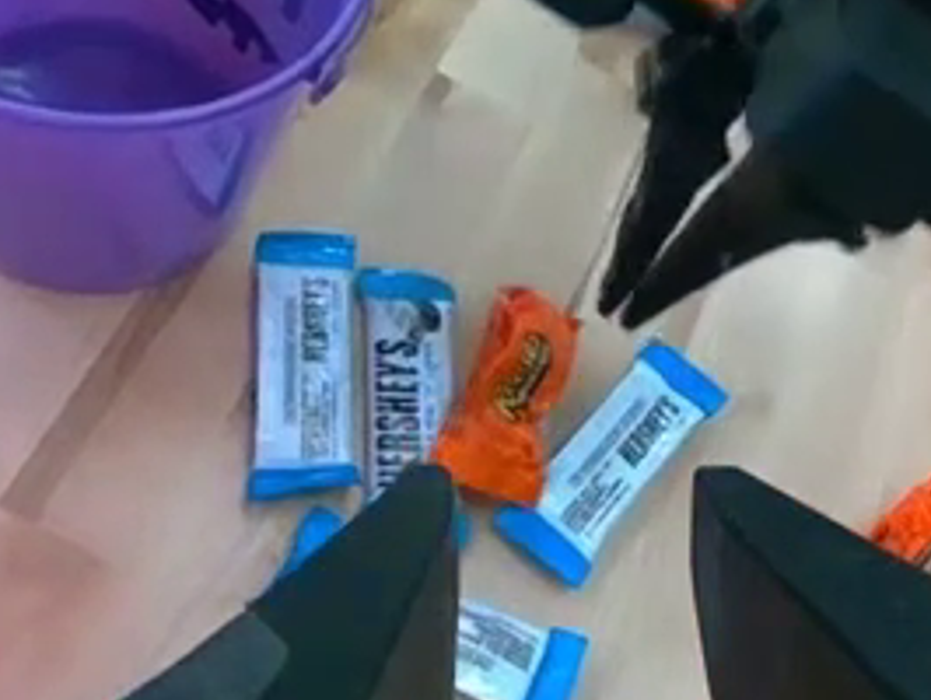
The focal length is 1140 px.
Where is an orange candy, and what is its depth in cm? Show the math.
Position in the image: (523, 362)
Edges: (478, 491), (555, 306)
Apparent size = √((555 − 478)² + (491 − 306)²) = 200 px
Actual size ≈ 6.9 cm
Distance from the camera = focal length × actual size / apparent size = 1140 × 6.9 / 200 = 39.3 cm
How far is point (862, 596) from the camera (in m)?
0.076
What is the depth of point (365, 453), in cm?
35.8
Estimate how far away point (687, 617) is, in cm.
36.9
